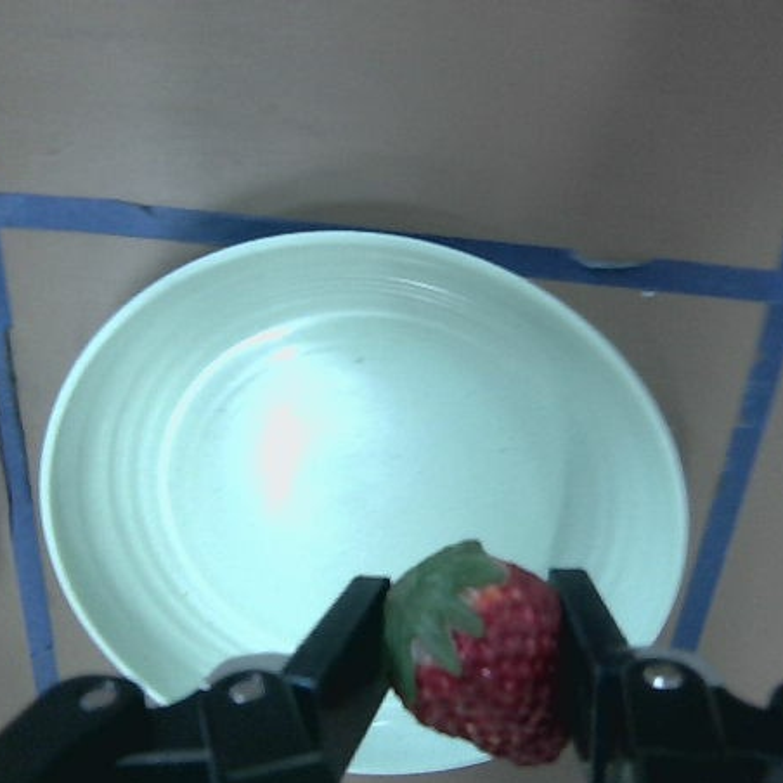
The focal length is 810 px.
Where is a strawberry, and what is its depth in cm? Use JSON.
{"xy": [472, 622], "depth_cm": 12.8}
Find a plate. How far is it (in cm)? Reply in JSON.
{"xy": [317, 407], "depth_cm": 25.0}
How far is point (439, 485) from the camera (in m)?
0.261
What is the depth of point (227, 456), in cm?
25.8
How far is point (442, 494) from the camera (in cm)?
26.2
